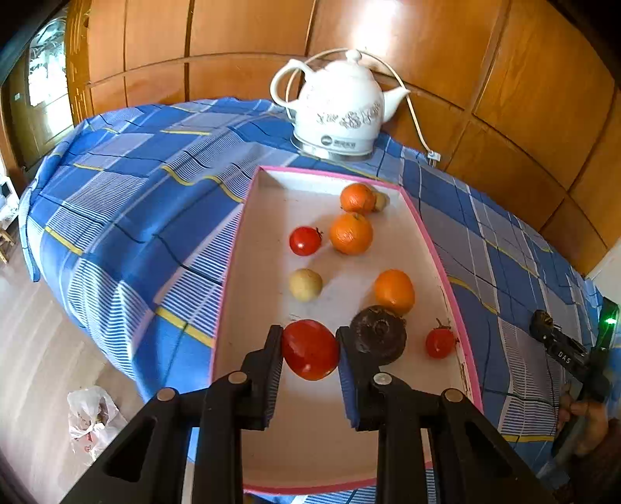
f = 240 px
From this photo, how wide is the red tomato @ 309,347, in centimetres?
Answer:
2.5 centimetres, roughly.
